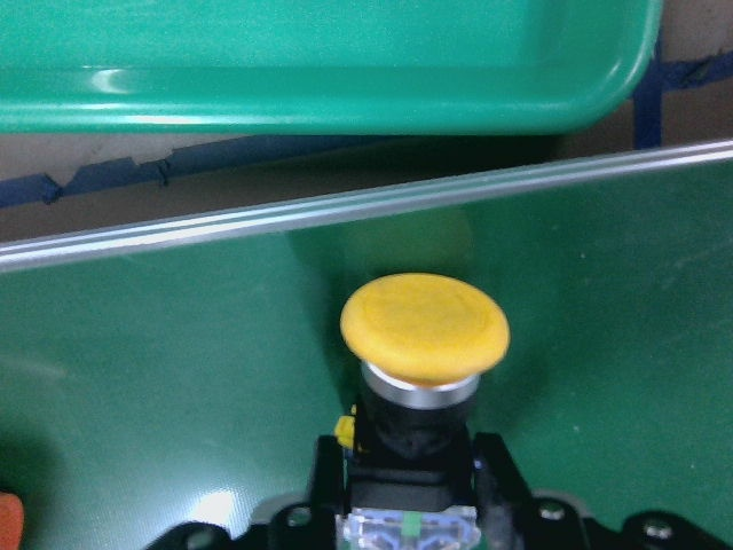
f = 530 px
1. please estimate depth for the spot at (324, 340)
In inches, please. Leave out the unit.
5.8
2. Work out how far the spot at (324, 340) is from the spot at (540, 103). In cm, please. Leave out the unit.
10.0
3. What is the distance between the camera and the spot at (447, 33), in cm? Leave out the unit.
18.3
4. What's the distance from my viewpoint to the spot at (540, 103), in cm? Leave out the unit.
16.8
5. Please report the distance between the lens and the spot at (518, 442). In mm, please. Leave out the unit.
158
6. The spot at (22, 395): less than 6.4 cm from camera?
No
